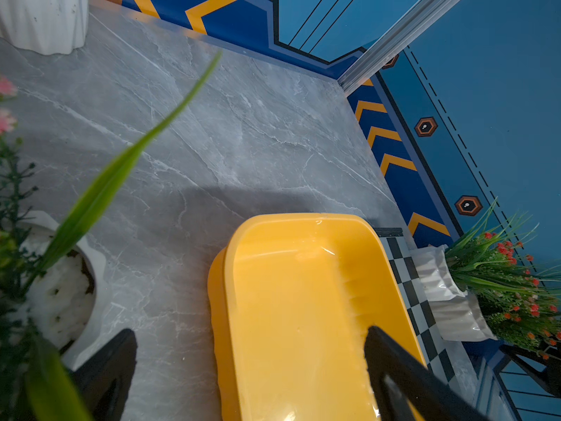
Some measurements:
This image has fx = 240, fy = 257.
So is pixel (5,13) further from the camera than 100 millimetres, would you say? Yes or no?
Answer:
Yes.
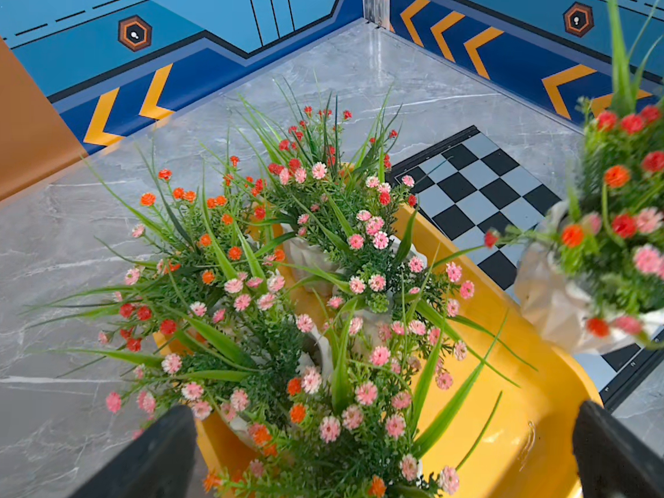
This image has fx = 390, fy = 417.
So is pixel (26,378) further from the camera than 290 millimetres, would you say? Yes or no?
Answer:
Yes.
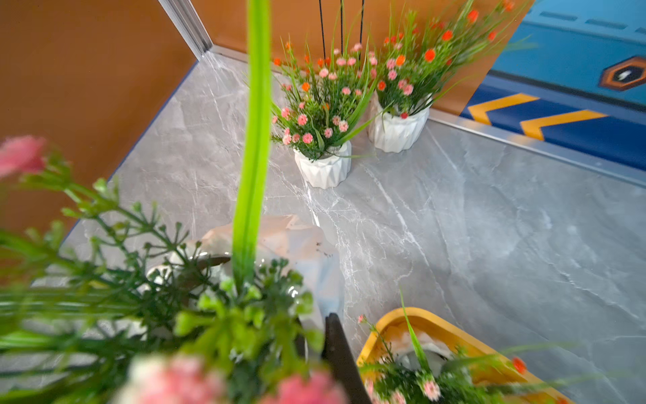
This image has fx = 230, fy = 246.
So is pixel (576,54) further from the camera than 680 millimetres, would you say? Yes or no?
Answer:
No.
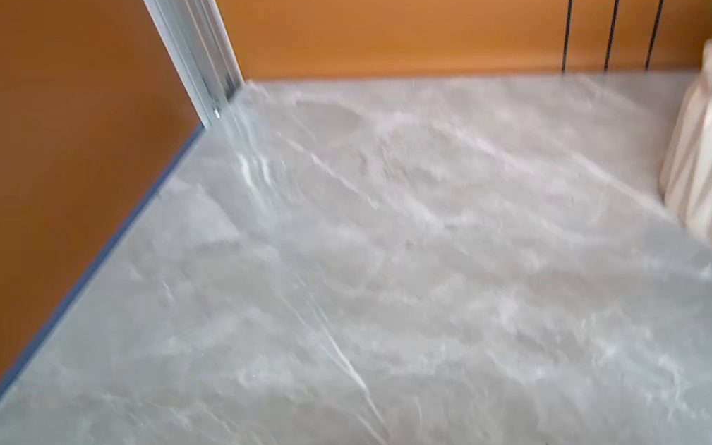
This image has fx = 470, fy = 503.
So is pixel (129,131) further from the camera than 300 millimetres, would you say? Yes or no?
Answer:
Yes.
